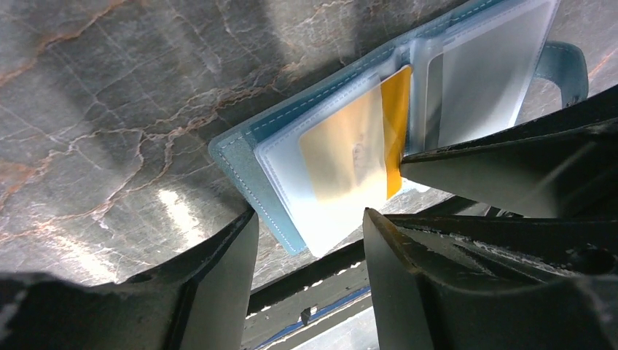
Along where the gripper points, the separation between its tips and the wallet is 3.4 centimeters.
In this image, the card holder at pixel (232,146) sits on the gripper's left.
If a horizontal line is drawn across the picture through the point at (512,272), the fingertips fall above it.
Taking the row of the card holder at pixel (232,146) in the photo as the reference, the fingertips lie below it.
